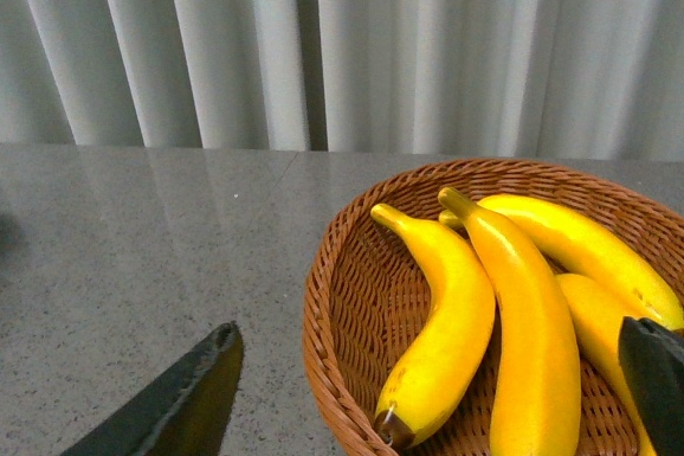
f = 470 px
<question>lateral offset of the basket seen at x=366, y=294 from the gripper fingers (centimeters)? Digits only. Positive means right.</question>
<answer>-1.7</answer>
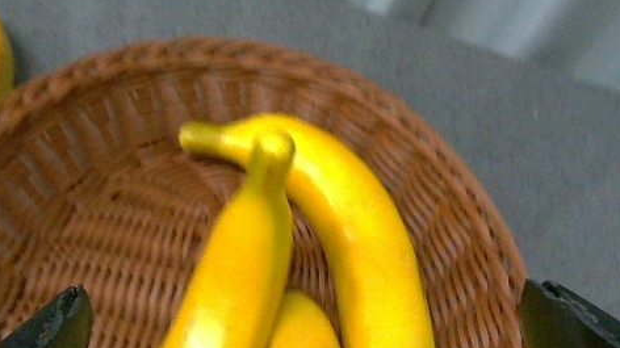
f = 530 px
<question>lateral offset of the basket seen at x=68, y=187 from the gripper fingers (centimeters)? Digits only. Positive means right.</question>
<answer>-9.8</answer>
